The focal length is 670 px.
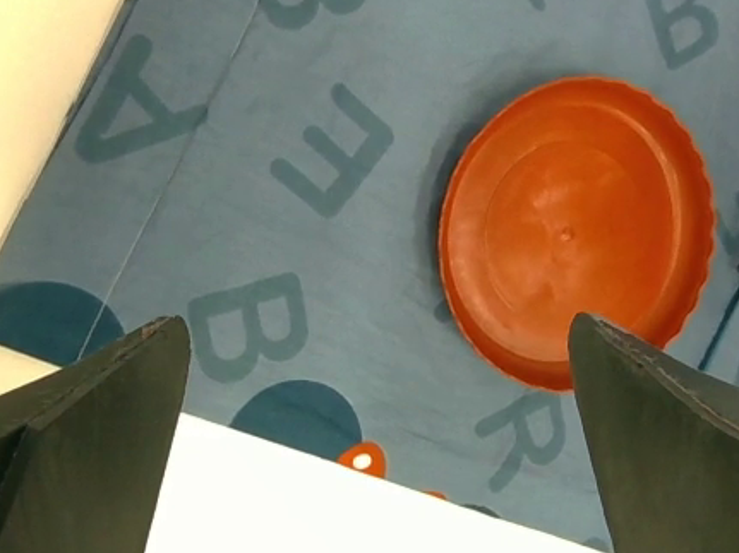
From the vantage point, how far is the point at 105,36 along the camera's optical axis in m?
0.292

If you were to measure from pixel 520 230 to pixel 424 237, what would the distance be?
0.189 ft

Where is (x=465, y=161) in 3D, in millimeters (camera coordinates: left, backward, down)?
(-50, -347, -60)

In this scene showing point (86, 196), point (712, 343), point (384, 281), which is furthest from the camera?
point (712, 343)

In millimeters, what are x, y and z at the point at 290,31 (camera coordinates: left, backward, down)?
(38, -317, -118)

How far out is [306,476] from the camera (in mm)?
352

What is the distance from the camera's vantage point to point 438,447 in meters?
0.374

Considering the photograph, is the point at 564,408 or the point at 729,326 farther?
the point at 729,326

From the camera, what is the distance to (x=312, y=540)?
1.176 feet

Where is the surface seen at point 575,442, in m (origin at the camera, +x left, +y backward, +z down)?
(-0.124, -0.406, 0.100)

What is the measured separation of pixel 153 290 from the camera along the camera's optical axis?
0.313 metres

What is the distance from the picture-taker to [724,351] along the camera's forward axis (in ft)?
1.437

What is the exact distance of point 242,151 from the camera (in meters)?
0.317

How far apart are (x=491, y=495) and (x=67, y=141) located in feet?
0.961

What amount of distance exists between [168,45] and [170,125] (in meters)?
0.036

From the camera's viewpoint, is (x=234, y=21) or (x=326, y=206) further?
(x=326, y=206)

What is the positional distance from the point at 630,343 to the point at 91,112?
257 millimetres

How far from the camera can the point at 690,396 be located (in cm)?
9.5

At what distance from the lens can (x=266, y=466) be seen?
344 millimetres

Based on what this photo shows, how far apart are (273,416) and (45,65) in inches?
7.66

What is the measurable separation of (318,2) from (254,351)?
0.570 feet

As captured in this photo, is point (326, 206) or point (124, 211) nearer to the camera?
point (124, 211)

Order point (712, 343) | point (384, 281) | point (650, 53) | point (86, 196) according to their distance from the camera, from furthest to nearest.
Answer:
point (712, 343) > point (650, 53) > point (384, 281) > point (86, 196)
